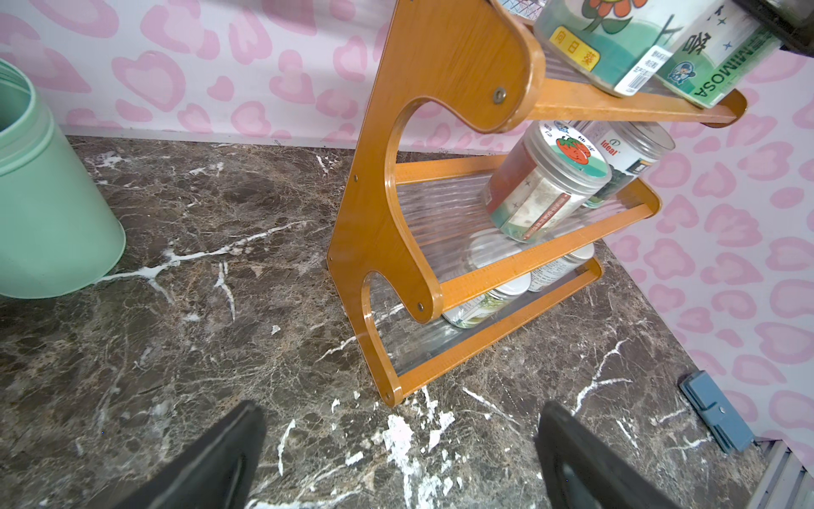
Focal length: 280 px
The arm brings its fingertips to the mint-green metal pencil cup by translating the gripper 0.274 m to the left, 0.001 m up and 0.153 m forward.
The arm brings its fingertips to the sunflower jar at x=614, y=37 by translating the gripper 0.121 m to the right, 0.117 m up and 0.129 m forward.
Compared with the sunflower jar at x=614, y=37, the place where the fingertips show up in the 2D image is lower.
